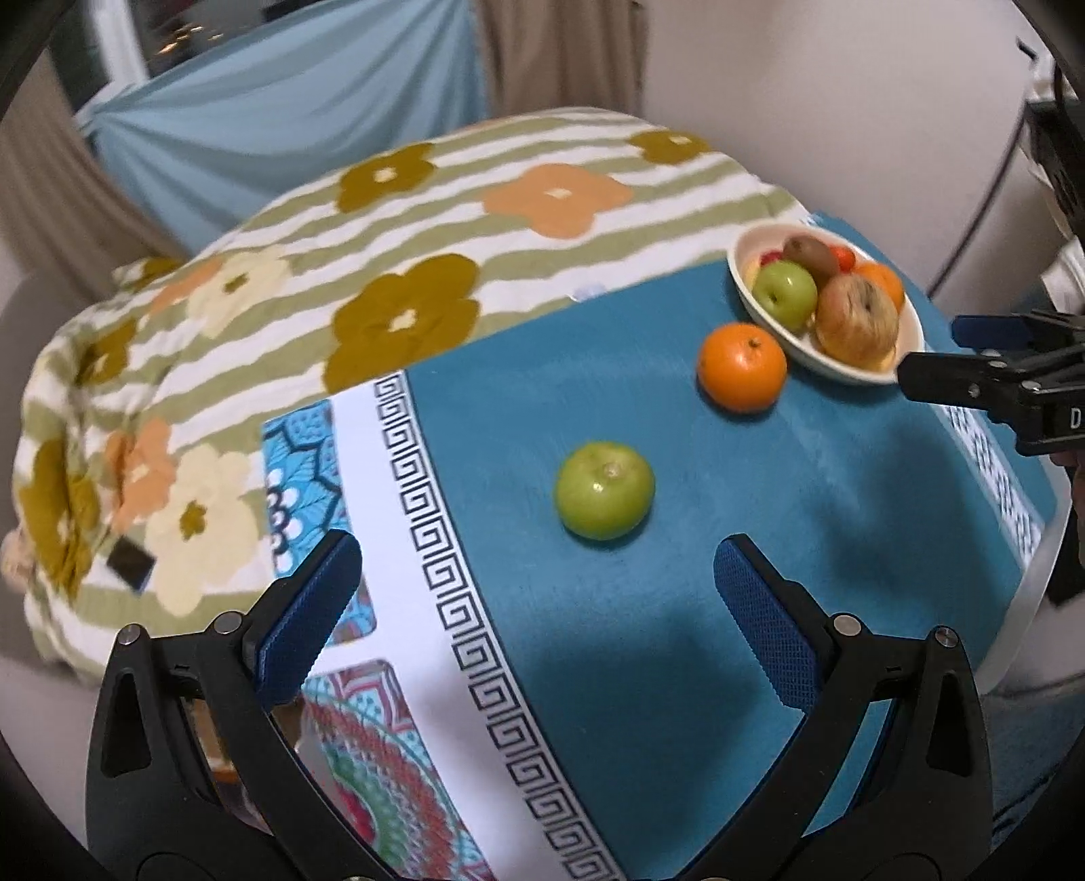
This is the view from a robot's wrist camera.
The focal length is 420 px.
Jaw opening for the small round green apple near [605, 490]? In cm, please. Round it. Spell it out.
Five centimetres.
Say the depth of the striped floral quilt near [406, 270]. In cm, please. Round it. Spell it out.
Sixty-five centimetres.
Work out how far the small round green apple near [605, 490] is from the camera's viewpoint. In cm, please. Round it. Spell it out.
Nineteen centimetres.
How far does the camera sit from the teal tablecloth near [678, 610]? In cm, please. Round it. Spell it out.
Twenty centimetres.
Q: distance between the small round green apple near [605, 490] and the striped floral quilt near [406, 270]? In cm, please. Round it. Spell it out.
Fifty-nine centimetres.
